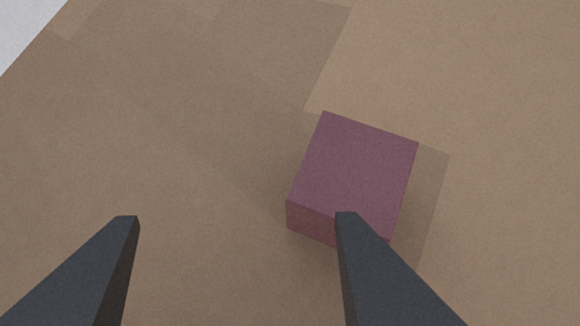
Please find the distance between point (x=223, y=197) and the gripper's fingertips.
=> 0.051 m
By how much, and which way, is the block off to the side of the gripper?
=> right: 0.033 m
Q: lateral offset of point (x=398, y=117) from the end effector's fingertips.
=> right: 0.062 m
distance camera the block
=> 0.127 m
For alignment with point (x=300, y=220), what lateral step should the arm take?
=> right: 0.019 m
Estimate depth: point (x=398, y=117).
=> 0.174 m
Along the direction of approach, how far does point (x=300, y=220) lie ahead of the tips?
=> 0.015 m
